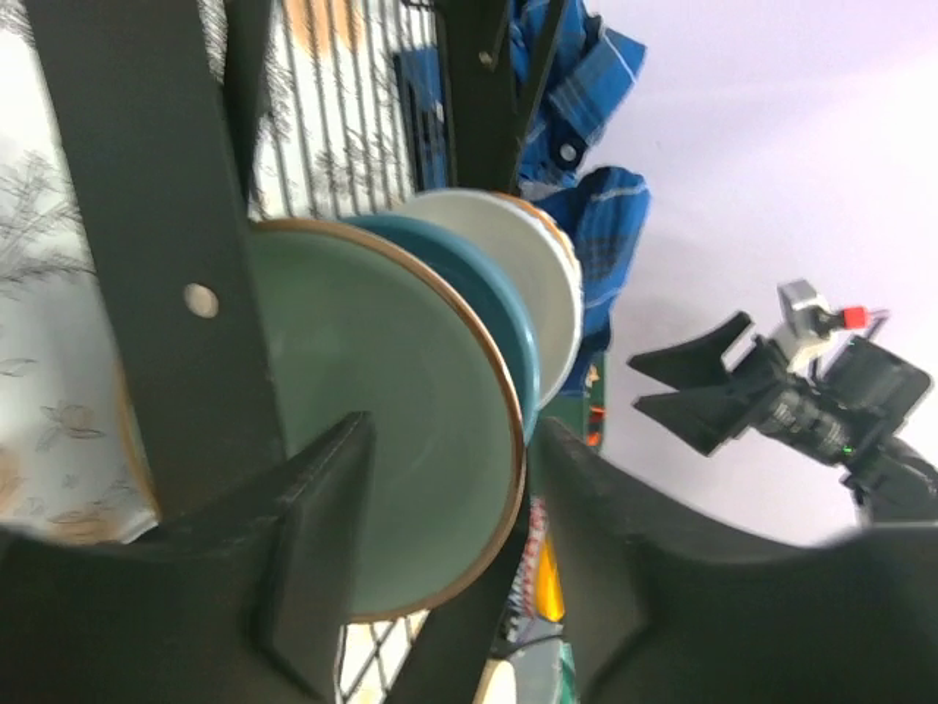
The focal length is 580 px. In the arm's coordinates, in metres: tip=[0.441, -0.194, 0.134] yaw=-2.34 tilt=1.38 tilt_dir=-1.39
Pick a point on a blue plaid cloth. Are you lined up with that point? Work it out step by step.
Blue plaid cloth: at (597, 62)
Where the gripper would land if lowered straight down: (128, 416)
Error right in the picture ~ 0.326 m
Error up in the picture ~ 0.273 m
Picture right, in the arm's axes = (cos(yaw), sin(yaw)) = (cos(-2.34), sin(-2.34)) = (-0.696, -0.718)
Picture up, in the arm's axes = (-sin(yaw), cos(yaw)) = (0.718, -0.696)
Move = error right * picture right + error up * picture up = 0.326 * (-0.696, -0.718) + 0.273 * (0.718, -0.696) = (-0.031, -0.424) m
New position = tip + move = (0.441, -0.194) + (-0.031, -0.424) = (0.410, -0.618) m
Distance to move = sqrt((-0.031)**2 + (-0.424)**2) = 0.425 m
Lined up (within 0.02 m)? 0.425 >= 0.02, so no
